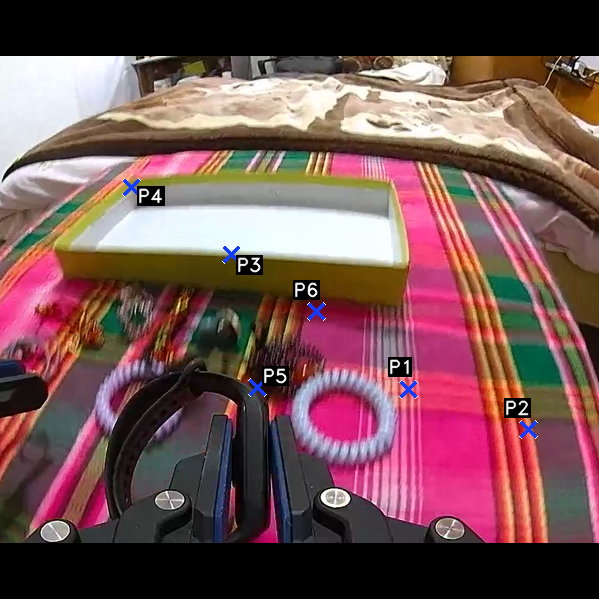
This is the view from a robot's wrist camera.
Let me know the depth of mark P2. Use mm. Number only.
171
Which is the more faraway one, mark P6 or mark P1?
mark P6
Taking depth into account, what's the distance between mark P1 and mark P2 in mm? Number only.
77
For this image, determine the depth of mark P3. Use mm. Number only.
236
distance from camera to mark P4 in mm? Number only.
368
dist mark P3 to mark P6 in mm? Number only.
66
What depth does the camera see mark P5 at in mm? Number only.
196
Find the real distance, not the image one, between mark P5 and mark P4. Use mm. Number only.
292
